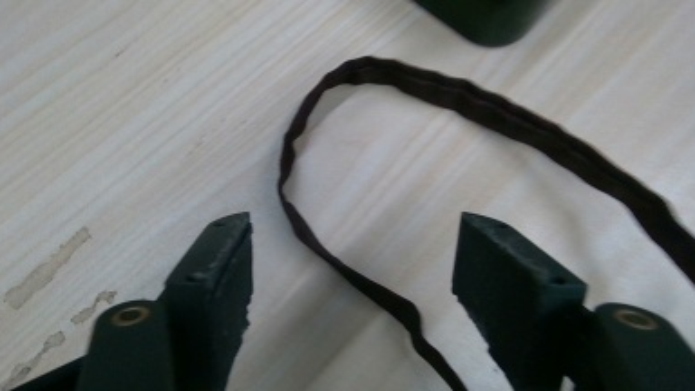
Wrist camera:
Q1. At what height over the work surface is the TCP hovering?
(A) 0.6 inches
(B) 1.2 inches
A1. (B) 1.2 inches

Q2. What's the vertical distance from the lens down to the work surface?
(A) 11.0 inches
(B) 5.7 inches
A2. (B) 5.7 inches

